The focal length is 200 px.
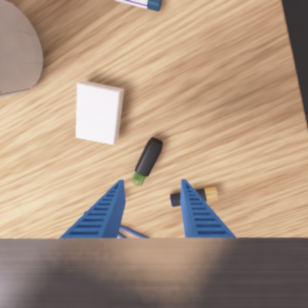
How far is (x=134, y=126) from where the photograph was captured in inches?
7.67

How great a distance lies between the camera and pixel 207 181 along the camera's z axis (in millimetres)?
216

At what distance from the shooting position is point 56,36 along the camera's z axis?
0.167 metres

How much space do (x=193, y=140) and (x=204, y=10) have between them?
107 mm

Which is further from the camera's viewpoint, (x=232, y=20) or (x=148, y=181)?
(x=148, y=181)

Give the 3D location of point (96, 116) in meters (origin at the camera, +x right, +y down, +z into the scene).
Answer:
(-0.049, -0.033, 0.173)

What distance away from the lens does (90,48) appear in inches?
6.65

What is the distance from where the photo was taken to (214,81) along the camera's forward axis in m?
0.174

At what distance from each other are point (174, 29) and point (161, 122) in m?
0.077

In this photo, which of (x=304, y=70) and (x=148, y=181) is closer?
(x=148, y=181)

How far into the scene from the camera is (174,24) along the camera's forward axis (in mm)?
158

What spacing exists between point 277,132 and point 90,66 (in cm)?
18.3

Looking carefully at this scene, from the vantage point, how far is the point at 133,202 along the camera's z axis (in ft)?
0.767

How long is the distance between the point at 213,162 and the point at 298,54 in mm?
1074

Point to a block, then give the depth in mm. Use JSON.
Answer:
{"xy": [98, 112], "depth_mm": 172}

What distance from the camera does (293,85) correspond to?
0.171 meters

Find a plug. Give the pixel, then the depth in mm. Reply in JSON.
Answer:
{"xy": [147, 160], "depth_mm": 194}

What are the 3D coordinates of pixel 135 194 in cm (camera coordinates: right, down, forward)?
(-2.2, 4.7, 22.9)

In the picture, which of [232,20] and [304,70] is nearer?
[232,20]

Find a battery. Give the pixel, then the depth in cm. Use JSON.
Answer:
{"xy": [203, 192], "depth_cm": 21.0}
